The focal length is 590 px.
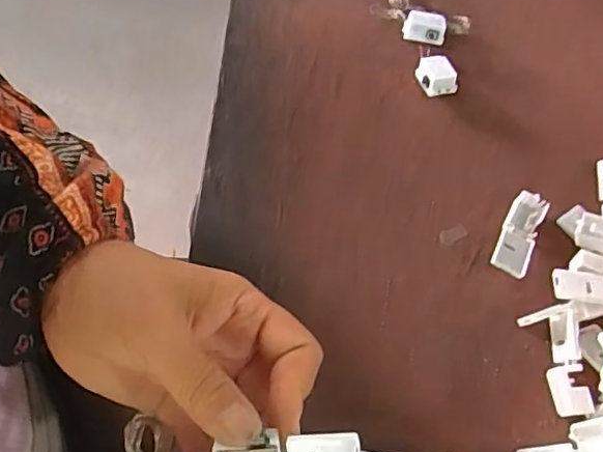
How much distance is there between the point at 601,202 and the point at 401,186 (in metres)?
0.124

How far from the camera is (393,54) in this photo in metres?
0.409

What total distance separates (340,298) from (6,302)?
17.5cm

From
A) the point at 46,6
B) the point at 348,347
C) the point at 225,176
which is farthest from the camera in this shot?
the point at 46,6

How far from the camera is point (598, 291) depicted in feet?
1.087

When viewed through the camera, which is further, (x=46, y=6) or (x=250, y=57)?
(x=46, y=6)

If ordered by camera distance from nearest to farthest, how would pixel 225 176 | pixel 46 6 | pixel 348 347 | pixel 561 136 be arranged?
pixel 348 347, pixel 225 176, pixel 561 136, pixel 46 6

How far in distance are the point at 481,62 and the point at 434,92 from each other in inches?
1.74

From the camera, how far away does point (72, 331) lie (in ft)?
0.784

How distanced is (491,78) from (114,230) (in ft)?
0.926

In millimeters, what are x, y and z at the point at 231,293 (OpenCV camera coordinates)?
(-30, 29, 253)

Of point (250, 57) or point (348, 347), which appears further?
point (250, 57)

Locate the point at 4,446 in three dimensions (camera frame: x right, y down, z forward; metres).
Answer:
(-0.161, 0.120, 0.312)

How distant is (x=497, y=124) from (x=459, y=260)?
10.7cm

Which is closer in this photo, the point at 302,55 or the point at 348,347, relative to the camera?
the point at 348,347

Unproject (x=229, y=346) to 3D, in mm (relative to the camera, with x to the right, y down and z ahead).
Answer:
(-32, 53, 256)

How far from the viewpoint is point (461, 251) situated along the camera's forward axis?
35.9 centimetres

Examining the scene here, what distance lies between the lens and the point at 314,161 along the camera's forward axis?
380mm

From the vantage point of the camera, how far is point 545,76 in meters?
0.422

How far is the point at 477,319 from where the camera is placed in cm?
34.0

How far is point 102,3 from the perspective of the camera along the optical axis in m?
1.375

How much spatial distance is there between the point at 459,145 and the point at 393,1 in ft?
0.402

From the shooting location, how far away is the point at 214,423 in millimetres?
220
